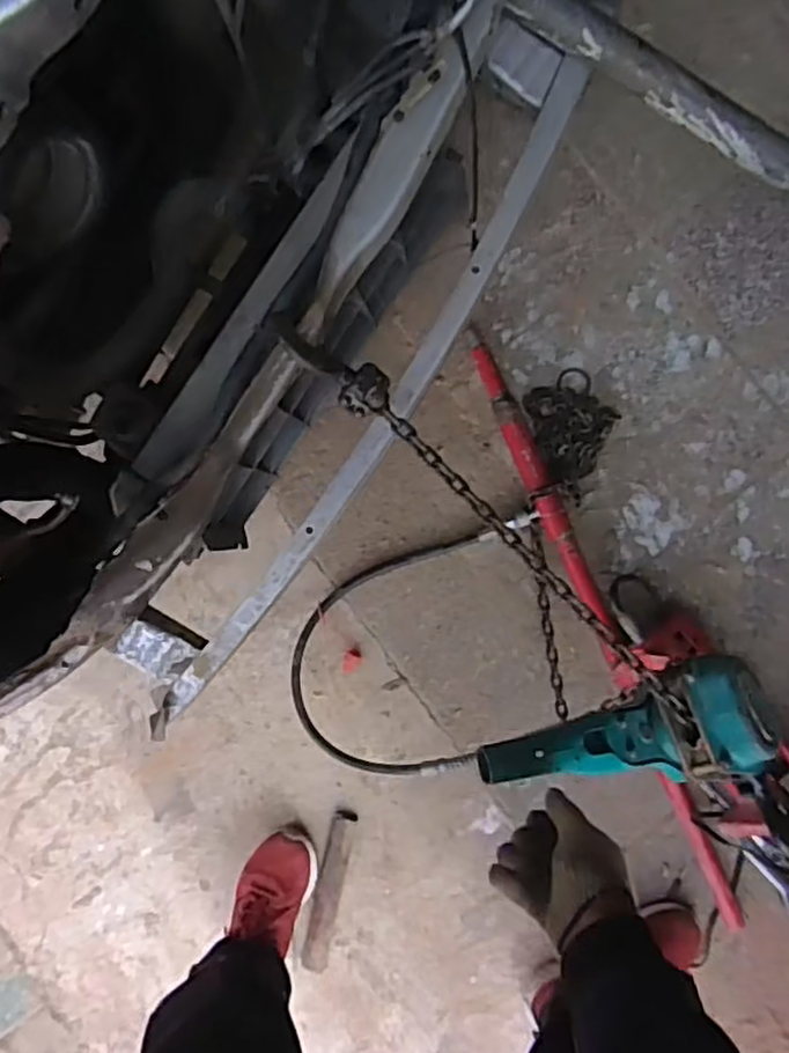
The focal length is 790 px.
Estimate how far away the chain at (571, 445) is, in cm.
118.3
